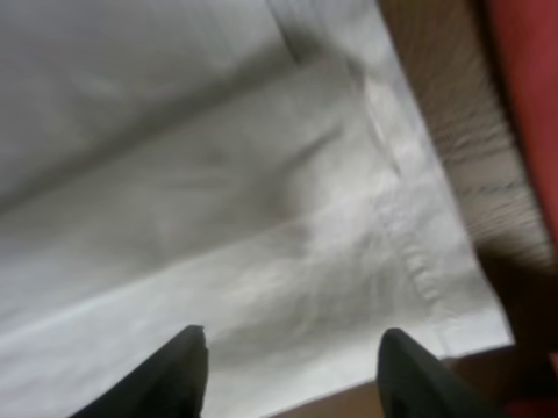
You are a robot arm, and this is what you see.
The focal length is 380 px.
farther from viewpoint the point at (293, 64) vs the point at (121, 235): point at (121, 235)
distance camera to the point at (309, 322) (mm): 138
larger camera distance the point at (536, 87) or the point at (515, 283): point at (515, 283)
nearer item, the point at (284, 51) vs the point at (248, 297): point at (284, 51)
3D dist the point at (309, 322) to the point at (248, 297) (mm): 24
